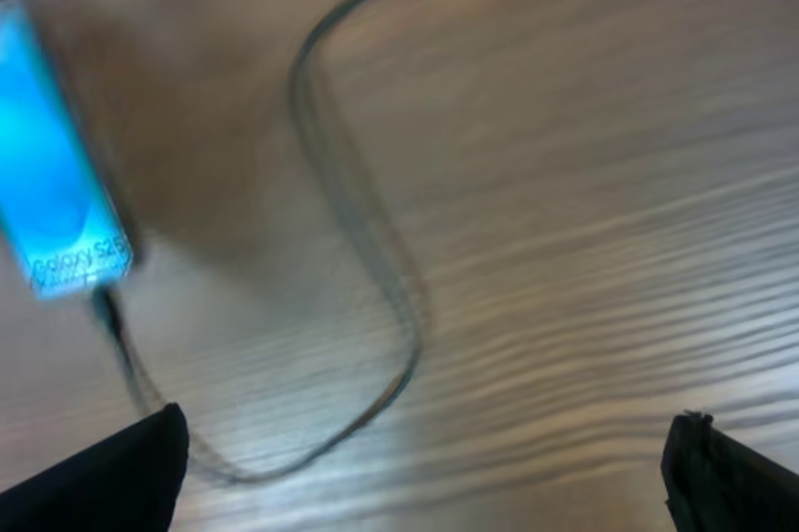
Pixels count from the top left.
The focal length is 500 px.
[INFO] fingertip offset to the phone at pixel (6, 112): Left 227 millimeters, up 32 millimeters and forward 199 millimeters.
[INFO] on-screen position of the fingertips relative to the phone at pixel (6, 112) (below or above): Below.
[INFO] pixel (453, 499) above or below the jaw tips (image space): Below.
